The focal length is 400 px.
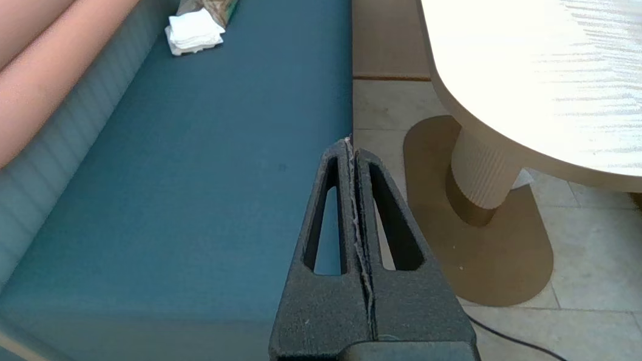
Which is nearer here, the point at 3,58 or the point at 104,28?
the point at 3,58

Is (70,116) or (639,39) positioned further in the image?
(70,116)

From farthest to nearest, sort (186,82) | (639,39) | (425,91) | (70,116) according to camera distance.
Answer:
(425,91) > (186,82) > (70,116) > (639,39)

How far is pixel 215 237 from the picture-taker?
2.090 feet

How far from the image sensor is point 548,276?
3.620ft

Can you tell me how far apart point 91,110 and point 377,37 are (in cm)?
113.5

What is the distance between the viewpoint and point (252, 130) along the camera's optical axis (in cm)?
80.2

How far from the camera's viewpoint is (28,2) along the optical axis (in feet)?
1.915

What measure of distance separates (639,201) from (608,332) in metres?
0.496

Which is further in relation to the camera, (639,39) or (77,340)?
(77,340)

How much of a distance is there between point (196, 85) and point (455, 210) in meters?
0.836

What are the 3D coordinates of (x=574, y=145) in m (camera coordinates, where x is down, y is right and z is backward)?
(-0.031, 0.223, -0.351)

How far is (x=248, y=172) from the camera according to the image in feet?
2.390

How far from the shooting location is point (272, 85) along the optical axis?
0.902 metres

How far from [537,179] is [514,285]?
0.432m

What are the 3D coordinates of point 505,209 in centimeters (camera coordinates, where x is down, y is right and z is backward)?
(8.8, 57.3, -124.3)

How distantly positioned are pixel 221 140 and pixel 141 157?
0.155 meters

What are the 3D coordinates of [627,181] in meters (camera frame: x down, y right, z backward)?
(0.000, 0.256, -0.333)

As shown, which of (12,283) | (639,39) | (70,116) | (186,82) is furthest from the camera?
(186,82)

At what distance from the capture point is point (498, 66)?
1.415 feet

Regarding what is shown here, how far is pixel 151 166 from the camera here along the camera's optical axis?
742 mm

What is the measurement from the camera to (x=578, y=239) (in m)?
1.201

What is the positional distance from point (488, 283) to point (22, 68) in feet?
3.697
